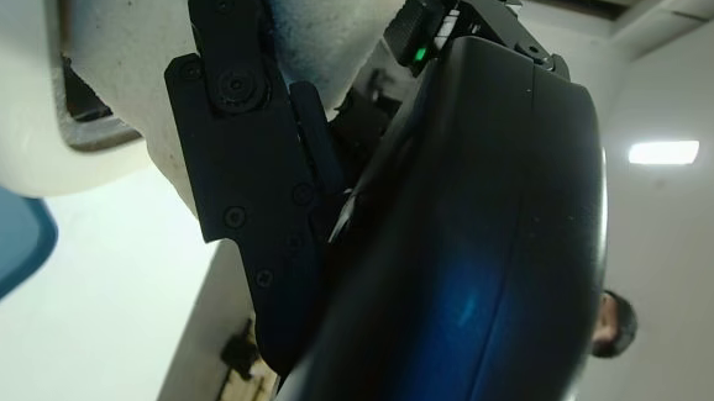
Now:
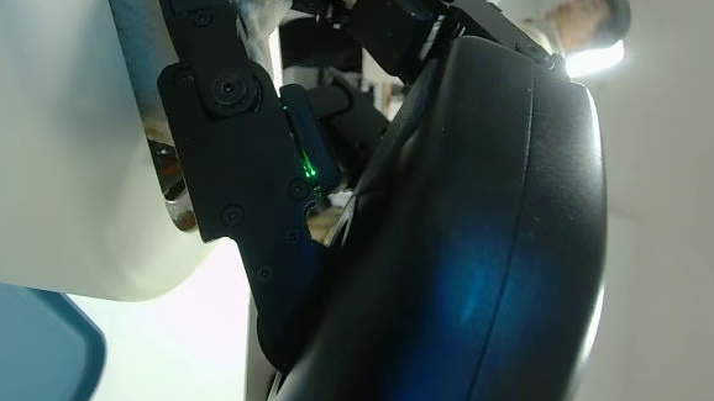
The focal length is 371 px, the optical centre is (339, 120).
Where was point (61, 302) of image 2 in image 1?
hidden
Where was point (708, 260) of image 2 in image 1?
[706, 399]
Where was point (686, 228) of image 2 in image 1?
[696, 359]
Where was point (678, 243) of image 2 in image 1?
[683, 371]
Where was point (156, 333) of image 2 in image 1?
[111, 248]
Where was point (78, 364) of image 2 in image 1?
[28, 245]
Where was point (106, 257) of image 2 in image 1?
out of view
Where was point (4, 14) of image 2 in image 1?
out of view
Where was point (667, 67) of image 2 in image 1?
out of view
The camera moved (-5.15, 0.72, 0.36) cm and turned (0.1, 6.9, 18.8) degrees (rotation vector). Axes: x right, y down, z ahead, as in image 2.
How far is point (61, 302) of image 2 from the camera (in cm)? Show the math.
Same point in image 1: hidden, so can't triangulate
Depth ≈ 24.5 cm
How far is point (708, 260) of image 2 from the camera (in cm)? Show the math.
Same point in image 1: (706, 399)
Lens distortion: too large to triangulate
Depth ≈ 222.1 cm
